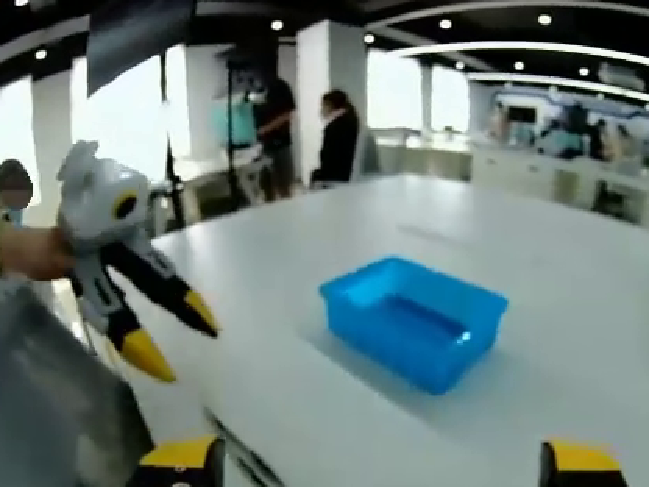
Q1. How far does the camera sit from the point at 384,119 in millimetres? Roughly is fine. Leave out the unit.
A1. 4961

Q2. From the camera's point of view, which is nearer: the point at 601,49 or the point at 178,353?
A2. point at 178,353

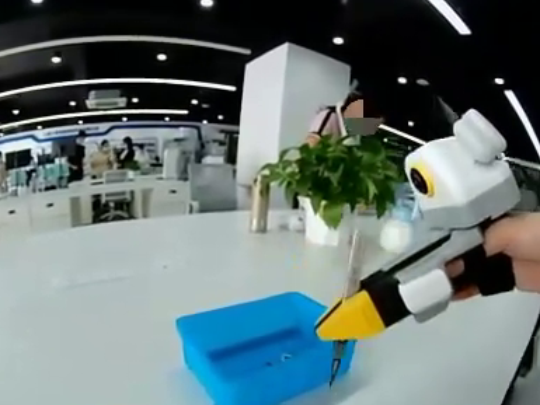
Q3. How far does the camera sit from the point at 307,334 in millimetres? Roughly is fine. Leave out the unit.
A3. 347

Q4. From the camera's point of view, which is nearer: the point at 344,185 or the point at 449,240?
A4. point at 449,240

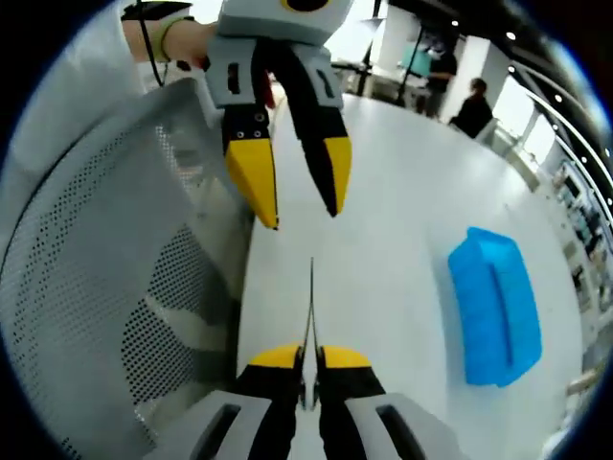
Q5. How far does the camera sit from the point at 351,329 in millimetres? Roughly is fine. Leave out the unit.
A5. 152

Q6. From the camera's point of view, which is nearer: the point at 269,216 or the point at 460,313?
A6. point at 269,216

